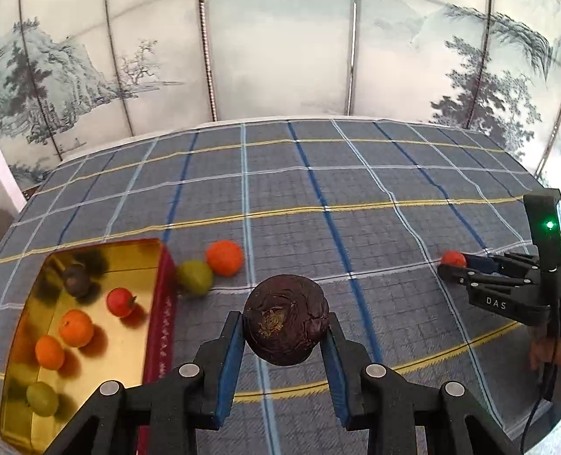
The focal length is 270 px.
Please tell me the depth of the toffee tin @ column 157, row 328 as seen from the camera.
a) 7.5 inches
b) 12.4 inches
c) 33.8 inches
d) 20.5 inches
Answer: a)
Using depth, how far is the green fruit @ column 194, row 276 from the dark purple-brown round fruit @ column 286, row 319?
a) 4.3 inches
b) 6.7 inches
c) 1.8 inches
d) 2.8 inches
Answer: b)
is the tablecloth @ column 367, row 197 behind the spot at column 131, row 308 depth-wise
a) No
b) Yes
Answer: b)
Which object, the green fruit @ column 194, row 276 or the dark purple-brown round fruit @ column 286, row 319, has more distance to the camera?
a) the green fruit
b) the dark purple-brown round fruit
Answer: a)
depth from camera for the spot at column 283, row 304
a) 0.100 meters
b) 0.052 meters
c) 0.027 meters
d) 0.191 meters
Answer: a)
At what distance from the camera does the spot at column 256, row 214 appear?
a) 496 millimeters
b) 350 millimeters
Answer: b)
